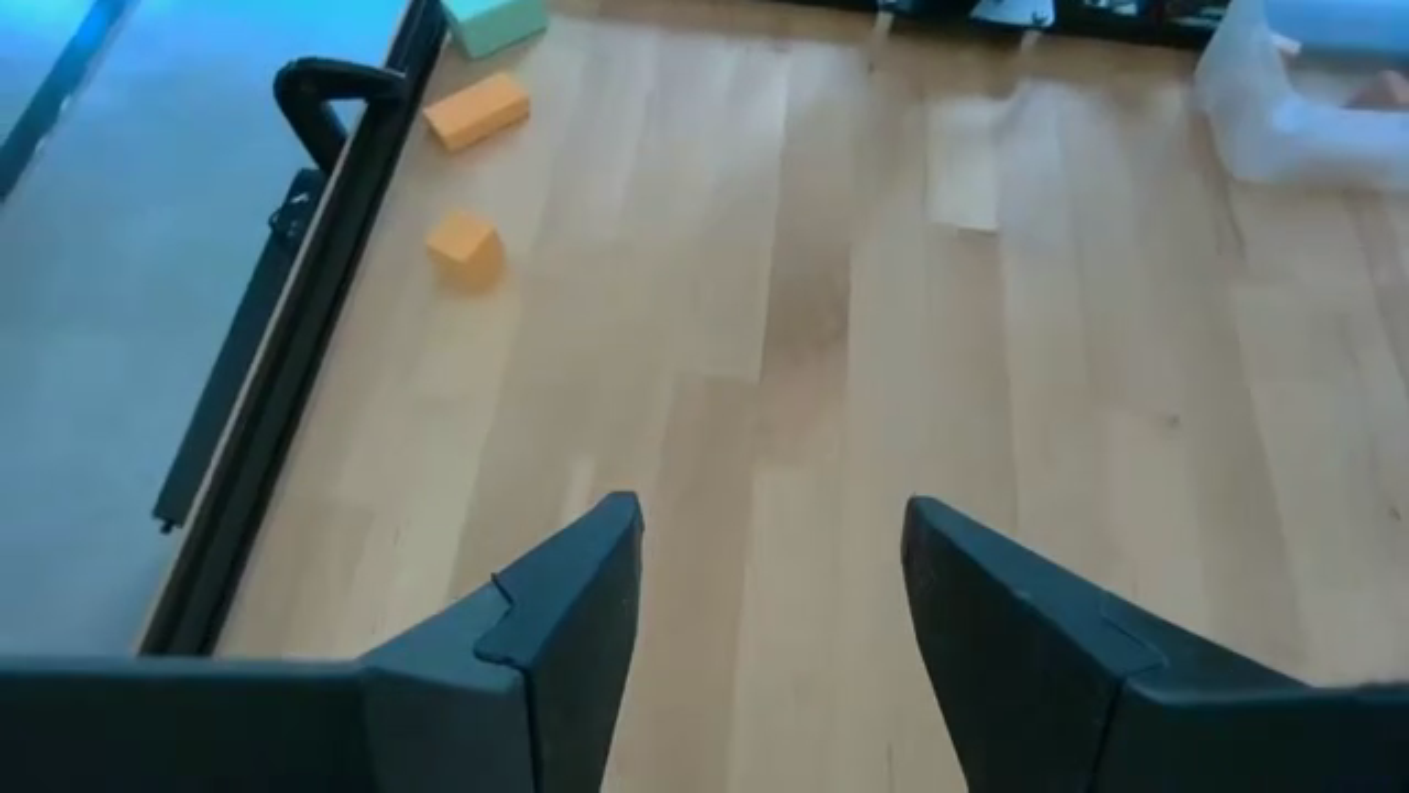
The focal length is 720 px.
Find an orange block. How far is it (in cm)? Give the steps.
Pixel: (476, 111)
Edges: (437, 131), (522, 89)
Apparent size = sqrt((522 - 437)**2 + (131 - 89)**2) = 95 px
Physical size ~ 6.3 cm
Distance = focal length * physical size / apparent size = 720 * 6.3 / 95 = 47.7 cm
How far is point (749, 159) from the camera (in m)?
0.478
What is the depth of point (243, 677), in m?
0.035
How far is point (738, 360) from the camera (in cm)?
41.0
